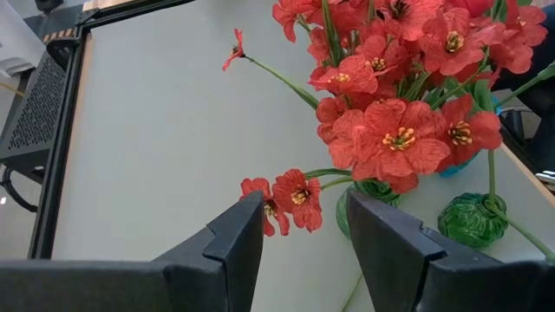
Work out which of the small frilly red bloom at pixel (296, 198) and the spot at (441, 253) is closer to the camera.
The spot at (441, 253)
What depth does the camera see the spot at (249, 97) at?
55.2 cm
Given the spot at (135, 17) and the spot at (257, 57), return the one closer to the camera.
The spot at (257, 57)
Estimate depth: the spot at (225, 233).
7.0 cm
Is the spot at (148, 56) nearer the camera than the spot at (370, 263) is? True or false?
False
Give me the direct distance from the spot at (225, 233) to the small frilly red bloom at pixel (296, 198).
7.2 cm
